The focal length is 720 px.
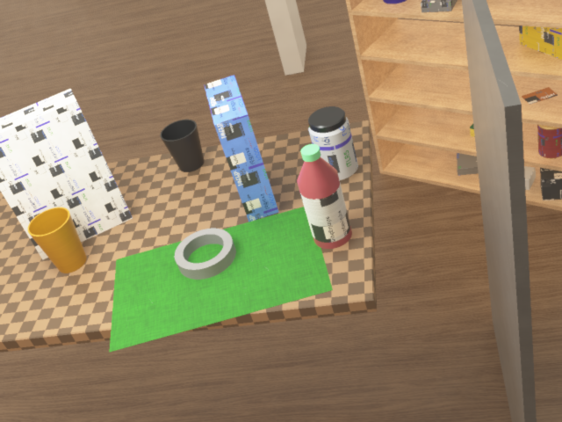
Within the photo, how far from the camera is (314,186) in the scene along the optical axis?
1165mm

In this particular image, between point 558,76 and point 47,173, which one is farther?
point 558,76

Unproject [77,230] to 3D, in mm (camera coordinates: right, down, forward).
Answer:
(-400, 39, 1425)

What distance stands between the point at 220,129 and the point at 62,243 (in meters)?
0.368

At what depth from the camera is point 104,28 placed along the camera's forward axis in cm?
425.3

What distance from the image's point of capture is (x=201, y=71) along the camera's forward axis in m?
3.488

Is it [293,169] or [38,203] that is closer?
[38,203]

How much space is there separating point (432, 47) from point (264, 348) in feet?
3.329

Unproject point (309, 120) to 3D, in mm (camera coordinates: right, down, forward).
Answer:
(53, -168, 1341)

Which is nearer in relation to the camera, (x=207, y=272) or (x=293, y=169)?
(x=207, y=272)

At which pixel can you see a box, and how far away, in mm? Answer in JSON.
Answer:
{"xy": [241, 148], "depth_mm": 1262}

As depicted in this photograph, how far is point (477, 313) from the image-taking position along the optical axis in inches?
76.27

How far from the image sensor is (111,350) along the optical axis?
1.184 meters

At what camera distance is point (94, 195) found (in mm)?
1401

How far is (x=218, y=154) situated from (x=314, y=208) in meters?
0.440

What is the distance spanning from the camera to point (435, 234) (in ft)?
7.263

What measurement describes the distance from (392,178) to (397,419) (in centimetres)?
95.9

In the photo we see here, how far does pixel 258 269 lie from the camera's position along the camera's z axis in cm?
124.9
